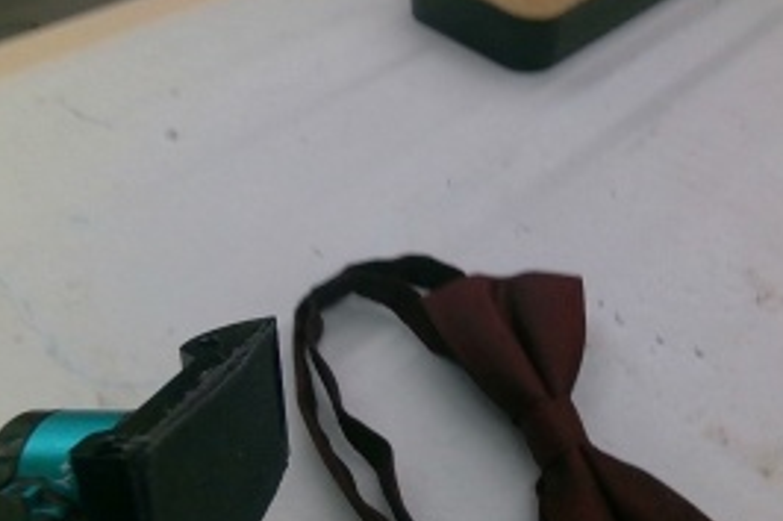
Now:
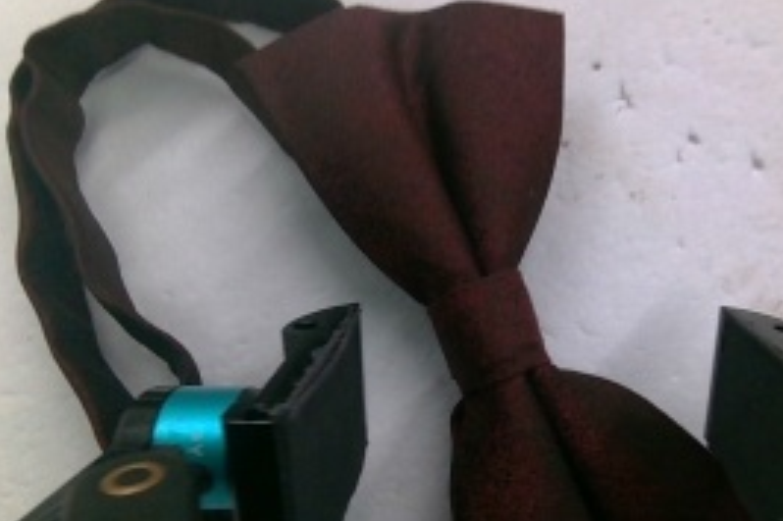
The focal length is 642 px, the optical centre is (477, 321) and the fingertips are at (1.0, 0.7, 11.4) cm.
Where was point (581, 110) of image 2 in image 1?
[594, 326]
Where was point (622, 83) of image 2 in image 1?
[616, 313]
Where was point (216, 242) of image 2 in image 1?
[392, 397]
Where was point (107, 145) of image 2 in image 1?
[329, 345]
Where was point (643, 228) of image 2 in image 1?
[636, 388]
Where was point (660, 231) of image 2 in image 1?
[646, 390]
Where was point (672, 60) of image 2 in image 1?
[643, 301]
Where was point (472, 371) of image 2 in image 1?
[548, 450]
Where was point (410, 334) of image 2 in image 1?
[506, 445]
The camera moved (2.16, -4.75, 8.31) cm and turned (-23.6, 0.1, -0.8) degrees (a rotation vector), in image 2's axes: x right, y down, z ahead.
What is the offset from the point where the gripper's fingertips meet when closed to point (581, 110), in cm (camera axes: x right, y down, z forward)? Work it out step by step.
Same point in image 1: (594, 326)
Lens distortion: small
Without the rotation = (594, 326) rotated by (23.6, -0.1, 0.8) degrees = (605, 48)
Disparity in y = 48 - 110 = -62 px
Pixels from centre = 48 - 321 = -273 px
Depth = (focal length * move down - pixels from centre * move ahead) / disparity = (642 * (-4.75) - (-273) * 8.31) / (-62) = (-3049.5 - (-2268.63)) / (-62) = -780.87 / (-62) = 12.6 cm
Right of the camera = (x - centre x) * depth / focal length = (581 - 477) * 12.6 / 642 = 2.0 cm
Down from the camera = (y - centre y) * depth / focal length = (110 - 321) * 12.6 / 642 = -4.1 cm
Offset = (right, down, depth) - fingertips = (2.0, -4.1, 12.6) - (1.0, 0.7, 11.4) = (1.0, -4.8, 1.2) cm
Would the fingertips close on that exact spot? no
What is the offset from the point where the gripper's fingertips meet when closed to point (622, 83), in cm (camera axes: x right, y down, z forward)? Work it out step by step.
Same point in image 1: (616, 313)
Lens distortion: small
Without the rotation = (616, 313) rotated by (23.6, -0.1, 0.8) degrees = (630, 33)
Disparity in y = 33 - 83 = -50 px
Pixels from centre = 33 - 321 = -288 px
Depth = (focal length * move down - pixels from centre * move ahead) / disparity = (642 * (-4.75) - (-288) * 8.31) / (-50) = (-3049.5 - (-2393.28)) / (-50) = -656.22 / (-50) = 13.1 cm
Right of the camera = (x - centre x) * depth / focal length = (622 - 477) * 13.1 / 642 = 3.0 cm
Down from the camera = (y - centre y) * depth / focal length = (83 - 321) * 13.1 / 642 = -4.9 cm
Offset = (right, down, depth) - fingertips = (3.0, -4.9, 13.1) - (1.0, 0.7, 11.4) = (2.0, -5.6, 1.7) cm
Would the fingertips close on that exact spot? no
